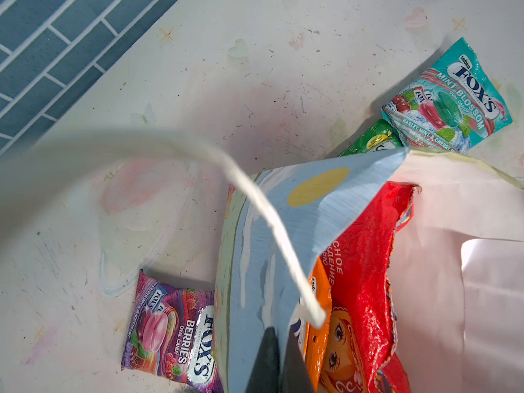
1. After a 90-degree clockwise rotation of the image, is the teal pack at x=449, y=110 positioned below or above the red pack at x=361, y=345?
below
2. Suppose the gripper grabbed at its current spot and missed the teal pack at x=449, y=110; from the camera's view, was the miss to the left or right of the teal pack at x=449, y=110?
left
3. If the gripper ignored the item closer to the image's bottom edge, which of the red pack at x=361, y=345 or the teal pack at x=449, y=110 would it pick?
the teal pack
4. Relative to the teal pack at x=449, y=110, does the red pack at x=361, y=345 belong to the background or the foreground of the shot?
the foreground
5. If they were matching objects, which would take up more pixels in this wrist-camera shot, the teal pack at x=449, y=110 or the red pack at x=361, y=345?
the red pack
